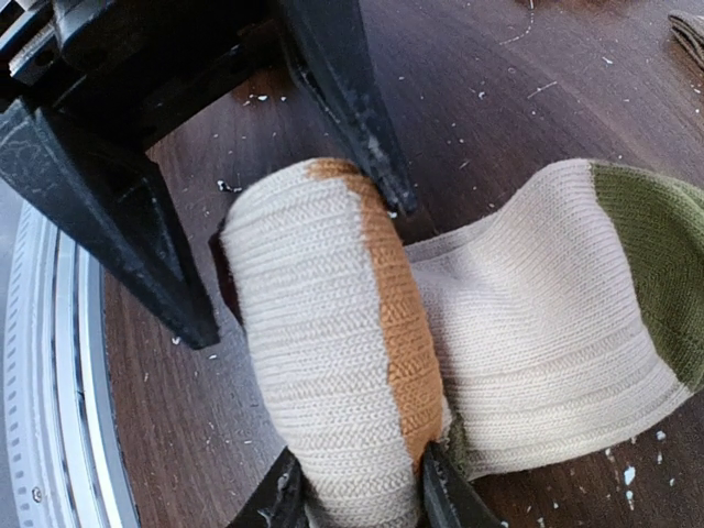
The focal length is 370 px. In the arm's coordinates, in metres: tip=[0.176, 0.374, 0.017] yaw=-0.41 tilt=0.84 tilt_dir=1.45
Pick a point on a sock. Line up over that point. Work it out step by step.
Sock: at (348, 371)
Where the gripper would land: (363, 462)
Error right in the image ≈ 0.007 m (as if seen from straight overhead; perspective puts the point's pixel left of the landing spot)
Error up in the image ≈ 0.022 m
Image right, in the arm's axes = (cos(yaw), sin(yaw)) = (cos(-0.41), sin(-0.41)) = (0.917, -0.399)
Image up, in the arm's axes = (-sin(yaw), cos(yaw)) = (0.399, 0.917)
Move = error right × image right + error up × image up = 0.007 × (0.917, -0.399) + 0.022 × (0.399, 0.917) = (0.015, 0.017) m
New position = tip + move = (0.176, 0.374) + (0.015, 0.017) = (0.191, 0.391) m
Distance to move = √(0.015² + 0.017²) = 0.023 m
Already lined up (within 0.02 m)? 0.023 ≥ 0.02, so no
